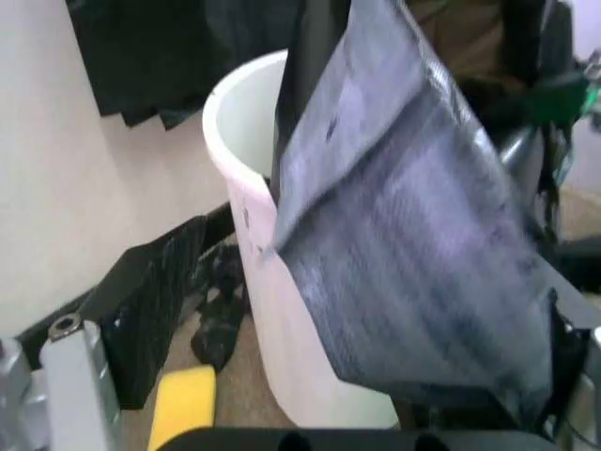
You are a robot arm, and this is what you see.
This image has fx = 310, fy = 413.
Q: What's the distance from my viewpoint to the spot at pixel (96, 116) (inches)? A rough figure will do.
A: 14 in.
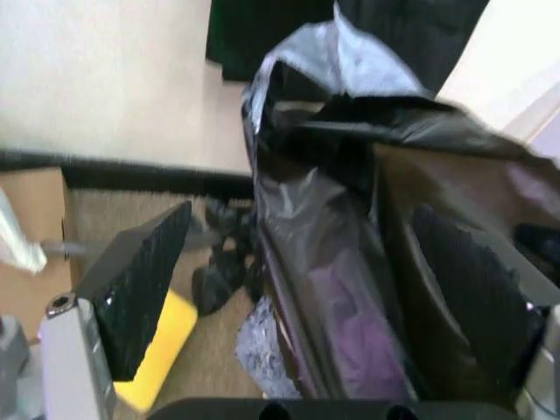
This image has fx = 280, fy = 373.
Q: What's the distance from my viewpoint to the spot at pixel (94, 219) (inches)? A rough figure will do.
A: 17 in.
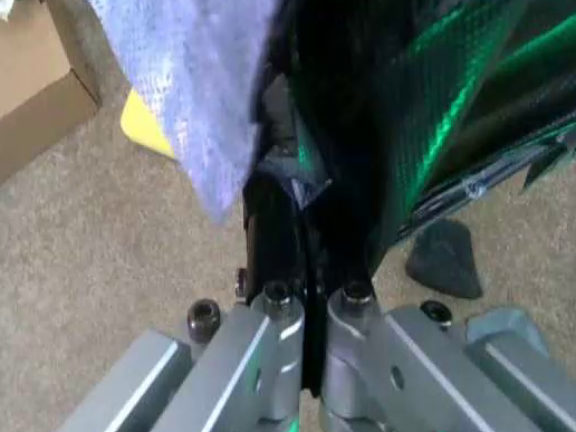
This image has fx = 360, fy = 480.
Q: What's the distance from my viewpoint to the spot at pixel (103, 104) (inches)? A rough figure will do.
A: 14 in.
